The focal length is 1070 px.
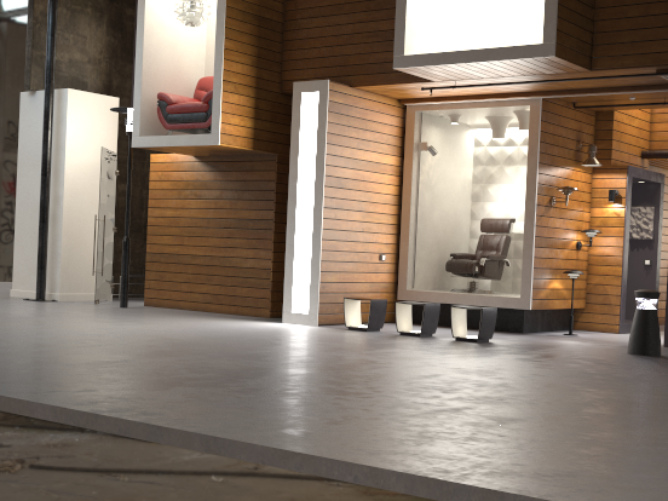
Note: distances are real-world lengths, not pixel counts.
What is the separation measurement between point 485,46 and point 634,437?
849 centimetres

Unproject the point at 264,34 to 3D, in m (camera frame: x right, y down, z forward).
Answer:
(-0.92, -2.85, 14.20)

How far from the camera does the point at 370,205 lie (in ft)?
46.8

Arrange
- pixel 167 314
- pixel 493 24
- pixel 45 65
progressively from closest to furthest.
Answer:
pixel 493 24
pixel 167 314
pixel 45 65

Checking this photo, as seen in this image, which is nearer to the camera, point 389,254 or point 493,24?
point 493,24

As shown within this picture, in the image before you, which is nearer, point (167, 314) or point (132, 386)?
point (132, 386)

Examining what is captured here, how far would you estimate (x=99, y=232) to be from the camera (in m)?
15.7

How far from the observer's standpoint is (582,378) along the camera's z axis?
878 centimetres

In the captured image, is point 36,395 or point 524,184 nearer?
point 36,395

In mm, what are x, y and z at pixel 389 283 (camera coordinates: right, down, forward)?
(754, 458, 14677)

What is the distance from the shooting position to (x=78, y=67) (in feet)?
56.4

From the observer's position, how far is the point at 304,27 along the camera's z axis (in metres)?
14.3

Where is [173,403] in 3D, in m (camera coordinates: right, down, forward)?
(-0.95, 0.90, 6.30)

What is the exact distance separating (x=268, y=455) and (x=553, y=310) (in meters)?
10.0

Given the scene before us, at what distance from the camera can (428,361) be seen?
9.60 meters

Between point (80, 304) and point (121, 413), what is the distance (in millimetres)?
10152

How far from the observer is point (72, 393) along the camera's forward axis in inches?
256

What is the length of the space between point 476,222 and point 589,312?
220 cm

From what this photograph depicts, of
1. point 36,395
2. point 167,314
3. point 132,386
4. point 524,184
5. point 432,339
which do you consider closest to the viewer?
point 36,395

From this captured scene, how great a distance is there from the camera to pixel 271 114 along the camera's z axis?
14377mm

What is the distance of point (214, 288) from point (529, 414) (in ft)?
29.7

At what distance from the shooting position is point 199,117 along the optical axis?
45.9ft

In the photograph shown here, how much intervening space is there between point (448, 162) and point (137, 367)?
832 centimetres
